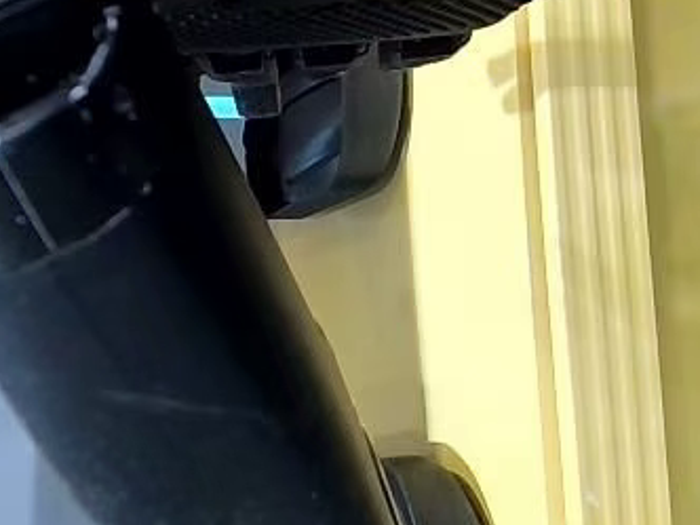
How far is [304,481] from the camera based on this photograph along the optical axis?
70 millimetres

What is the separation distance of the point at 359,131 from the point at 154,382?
296 mm

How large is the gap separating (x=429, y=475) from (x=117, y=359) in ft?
0.962

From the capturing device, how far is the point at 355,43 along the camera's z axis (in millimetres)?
97

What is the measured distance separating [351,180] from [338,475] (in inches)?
11.98

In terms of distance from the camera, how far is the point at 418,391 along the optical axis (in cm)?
36.6

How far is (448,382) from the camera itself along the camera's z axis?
33.7cm

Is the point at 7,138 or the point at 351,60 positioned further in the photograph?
the point at 351,60

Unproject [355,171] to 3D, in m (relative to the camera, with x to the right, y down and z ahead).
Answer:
(0.002, -0.051, 0.361)

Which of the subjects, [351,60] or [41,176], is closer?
[41,176]

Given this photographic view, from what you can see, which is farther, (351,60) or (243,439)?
(351,60)

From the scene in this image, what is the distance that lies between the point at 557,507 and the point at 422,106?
0.193 m

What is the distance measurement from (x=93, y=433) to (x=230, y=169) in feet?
0.096

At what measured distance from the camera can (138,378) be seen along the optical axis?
5.9 centimetres

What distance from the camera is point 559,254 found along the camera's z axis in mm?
260

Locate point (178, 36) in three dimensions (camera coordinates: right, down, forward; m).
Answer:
(-0.021, -0.028, 0.075)

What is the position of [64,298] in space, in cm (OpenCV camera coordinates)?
(-2.5, 0.3, 5.4)

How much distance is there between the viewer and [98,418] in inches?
2.37

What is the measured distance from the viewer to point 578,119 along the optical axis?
26.0 centimetres

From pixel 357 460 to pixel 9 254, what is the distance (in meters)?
0.047

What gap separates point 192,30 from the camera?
0.073 meters
